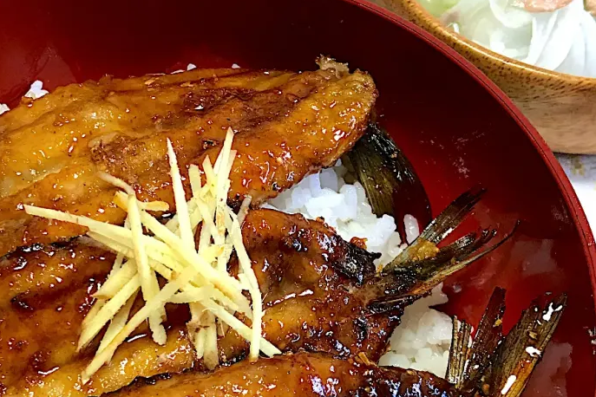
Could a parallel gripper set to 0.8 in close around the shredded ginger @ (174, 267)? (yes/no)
no
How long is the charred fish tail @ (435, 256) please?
From one end to the other, the charred fish tail @ (435, 256) is roughly 1.5 in.
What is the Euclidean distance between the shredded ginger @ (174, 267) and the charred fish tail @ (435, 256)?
The charred fish tail @ (435, 256) lies at a distance from the shredded ginger @ (174, 267) of about 2.5 in.
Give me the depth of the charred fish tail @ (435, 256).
From the lens, the charred fish tail @ (435, 256) is about 10.1 in away.
